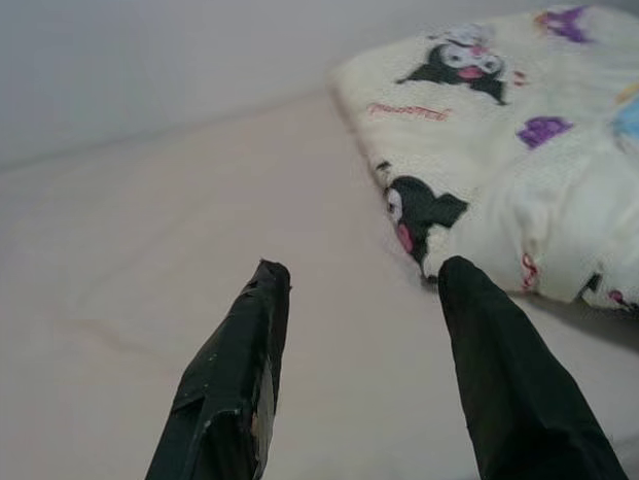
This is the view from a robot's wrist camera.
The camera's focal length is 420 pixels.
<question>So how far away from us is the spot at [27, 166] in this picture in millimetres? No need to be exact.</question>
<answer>About 1003mm</answer>
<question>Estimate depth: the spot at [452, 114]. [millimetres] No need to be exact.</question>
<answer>About 731mm</answer>
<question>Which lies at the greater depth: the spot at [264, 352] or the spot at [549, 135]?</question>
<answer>The spot at [549, 135]</answer>
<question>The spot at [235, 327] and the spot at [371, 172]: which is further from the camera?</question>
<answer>The spot at [371, 172]</answer>
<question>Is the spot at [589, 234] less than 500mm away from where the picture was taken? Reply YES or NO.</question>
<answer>YES</answer>
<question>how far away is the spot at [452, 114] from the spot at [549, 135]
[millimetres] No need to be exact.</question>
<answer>About 161mm</answer>
